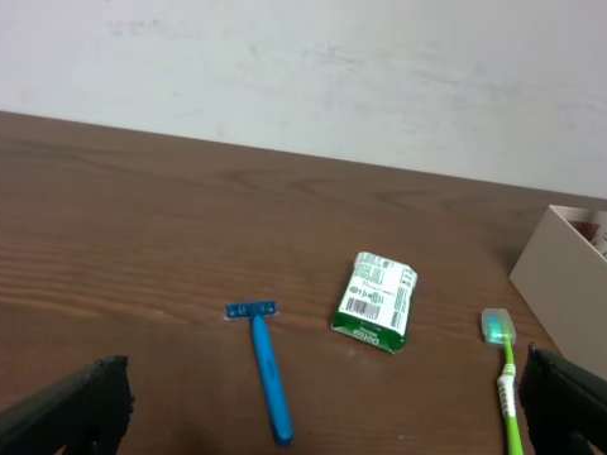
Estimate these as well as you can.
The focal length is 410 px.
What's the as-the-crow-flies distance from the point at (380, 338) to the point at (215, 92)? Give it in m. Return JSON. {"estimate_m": 0.401}
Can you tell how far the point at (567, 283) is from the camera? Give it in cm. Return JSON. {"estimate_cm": 34.6}
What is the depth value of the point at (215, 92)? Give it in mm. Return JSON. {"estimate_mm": 555}
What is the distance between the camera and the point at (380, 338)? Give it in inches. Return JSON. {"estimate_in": 12.2}
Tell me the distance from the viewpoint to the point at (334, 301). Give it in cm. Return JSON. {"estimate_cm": 35.7}
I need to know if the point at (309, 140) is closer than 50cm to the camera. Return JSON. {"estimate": false}
